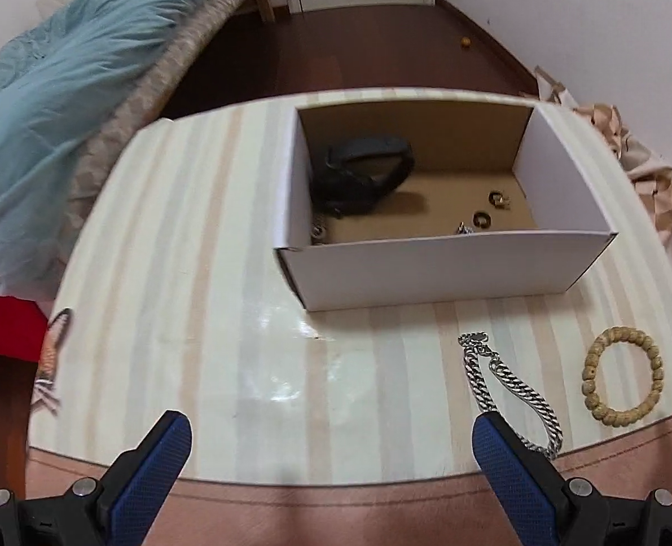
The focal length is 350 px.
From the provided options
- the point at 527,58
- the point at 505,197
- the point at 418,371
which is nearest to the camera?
the point at 418,371

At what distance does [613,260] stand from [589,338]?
80 mm

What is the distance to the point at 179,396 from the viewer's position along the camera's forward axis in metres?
0.194

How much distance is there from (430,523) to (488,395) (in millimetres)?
79

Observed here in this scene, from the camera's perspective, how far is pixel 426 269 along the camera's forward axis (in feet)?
0.566

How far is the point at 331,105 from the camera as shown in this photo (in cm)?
21.4

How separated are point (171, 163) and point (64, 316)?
7.22 inches

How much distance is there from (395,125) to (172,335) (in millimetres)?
213

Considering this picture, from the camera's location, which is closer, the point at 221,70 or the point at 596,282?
the point at 596,282

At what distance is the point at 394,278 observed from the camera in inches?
7.08

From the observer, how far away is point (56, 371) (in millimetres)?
211

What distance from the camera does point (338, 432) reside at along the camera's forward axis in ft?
0.576

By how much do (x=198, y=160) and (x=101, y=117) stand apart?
0.245m

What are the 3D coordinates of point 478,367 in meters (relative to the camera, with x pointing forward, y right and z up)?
(0.185, 0.084, -0.053)

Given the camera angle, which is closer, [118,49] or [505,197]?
[505,197]

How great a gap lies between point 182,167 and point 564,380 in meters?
0.366

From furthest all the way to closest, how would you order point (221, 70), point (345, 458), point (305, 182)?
point (221, 70) → point (305, 182) → point (345, 458)

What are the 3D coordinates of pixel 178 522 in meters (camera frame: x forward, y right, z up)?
(0.152, -0.096, -0.148)

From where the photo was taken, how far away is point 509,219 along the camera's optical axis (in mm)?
235

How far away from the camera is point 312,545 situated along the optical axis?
0.469 feet

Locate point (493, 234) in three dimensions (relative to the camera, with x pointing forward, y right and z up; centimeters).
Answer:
(14.7, 7.2, 1.9)

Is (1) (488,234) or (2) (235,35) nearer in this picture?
(1) (488,234)

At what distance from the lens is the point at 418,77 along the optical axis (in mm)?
1167
